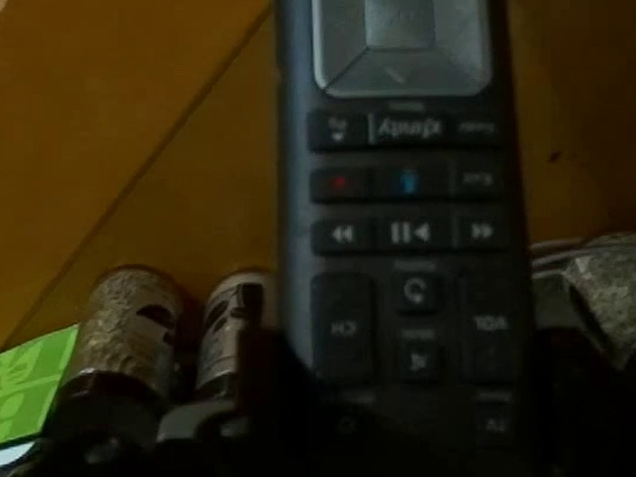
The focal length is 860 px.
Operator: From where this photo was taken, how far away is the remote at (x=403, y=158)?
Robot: 6.5 in.
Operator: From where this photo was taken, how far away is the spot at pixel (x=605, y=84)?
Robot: 14.1 in.
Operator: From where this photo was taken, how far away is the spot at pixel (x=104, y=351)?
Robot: 13.6 in.
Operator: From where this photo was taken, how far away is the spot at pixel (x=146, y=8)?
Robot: 13.0 in.
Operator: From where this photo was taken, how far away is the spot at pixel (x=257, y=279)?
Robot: 15.6 in.
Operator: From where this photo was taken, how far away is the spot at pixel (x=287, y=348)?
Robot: 6.3 in.
